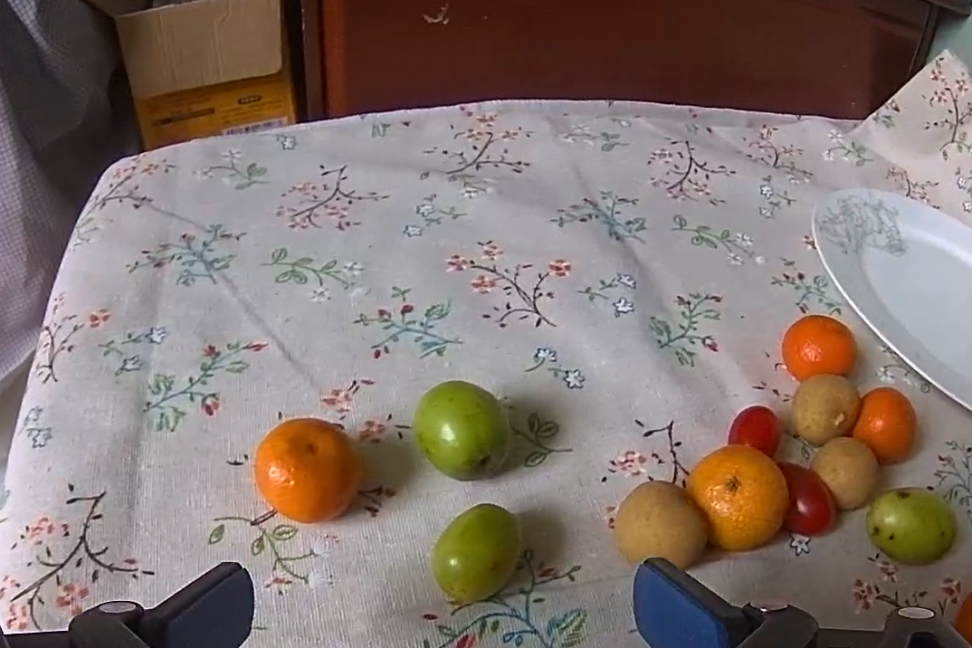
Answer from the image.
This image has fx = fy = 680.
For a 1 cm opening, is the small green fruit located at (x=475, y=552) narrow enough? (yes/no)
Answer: No.
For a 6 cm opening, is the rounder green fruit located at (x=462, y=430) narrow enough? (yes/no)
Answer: Yes.
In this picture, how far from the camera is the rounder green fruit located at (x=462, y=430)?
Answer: Roughly 21.0 cm.
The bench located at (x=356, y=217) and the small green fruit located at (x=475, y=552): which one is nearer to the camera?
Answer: The small green fruit.
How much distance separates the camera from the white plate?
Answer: Roughly 30.0 cm.
